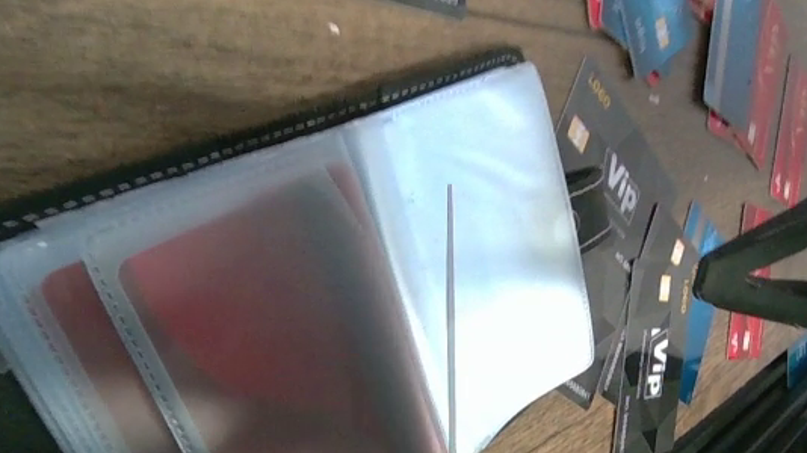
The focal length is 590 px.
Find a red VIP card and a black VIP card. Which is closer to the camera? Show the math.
Red VIP card: at (798, 94), depth ≈ 36.2 cm
Black VIP card: at (650, 369), depth ≈ 25.4 cm
Depths: 25.4 < 36.2
Closer to the camera: black VIP card
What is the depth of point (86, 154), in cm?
10.1
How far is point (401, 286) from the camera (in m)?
0.142
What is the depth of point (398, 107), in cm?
13.8
